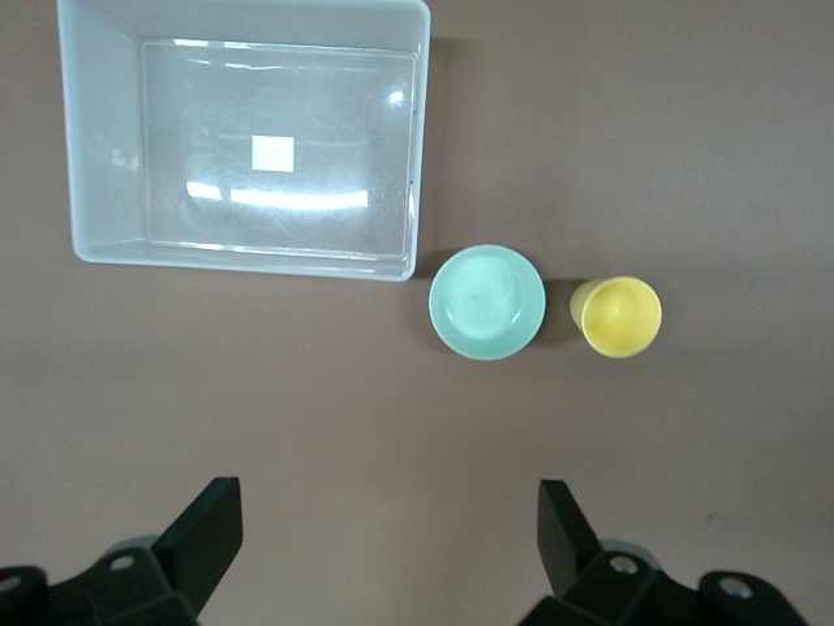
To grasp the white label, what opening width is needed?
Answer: The white label: about 0.045 m.
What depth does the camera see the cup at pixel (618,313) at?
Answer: Depth: 0.545 m.
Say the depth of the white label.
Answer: The white label sits about 0.544 m away.
